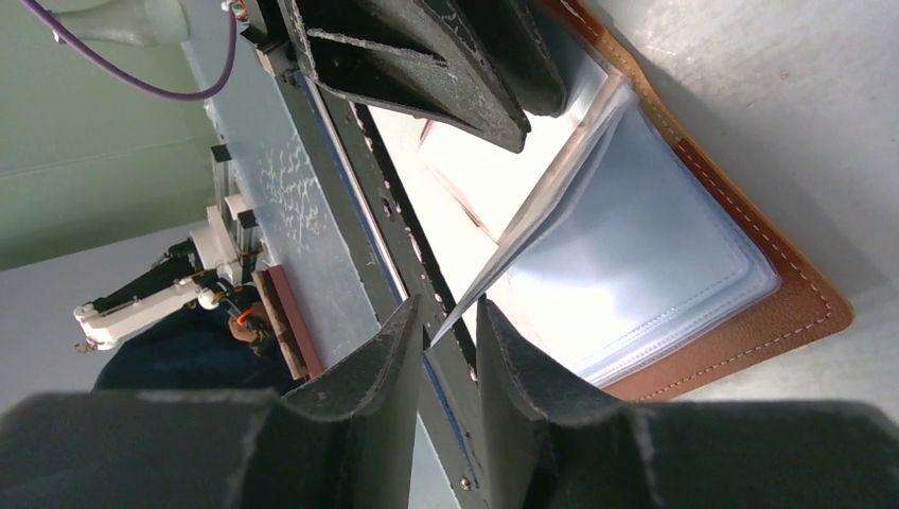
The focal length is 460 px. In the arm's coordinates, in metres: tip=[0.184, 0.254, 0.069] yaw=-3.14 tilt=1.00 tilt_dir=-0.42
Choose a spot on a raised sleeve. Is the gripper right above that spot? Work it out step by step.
Raised sleeve: pixel (531, 217)
Going straight down, the gripper lands at: (556, 259)
Error right in the image ≈ -0.012 m
Error up in the image ≈ 0.013 m
Image right, in the arm's axes = (cos(yaw), sin(yaw)) = (cos(-3.14), sin(-3.14)) = (-1.000, -0.002)
Image up, in the arm's axes = (-sin(yaw), cos(yaw)) = (0.002, -1.000)
Move = error right × image right + error up × image up = -0.012 × (-1.000, -0.002) + 0.013 × (0.002, -1.000) = (0.012, -0.013) m
Goal = tip + move = (0.184, 0.254) + (0.012, -0.013) = (0.196, 0.241) m
Length of the move = √(0.012² + (-0.013)²) = 0.018 m
Lined up (within 0.02 m)? 0.018 < 0.02, so yes
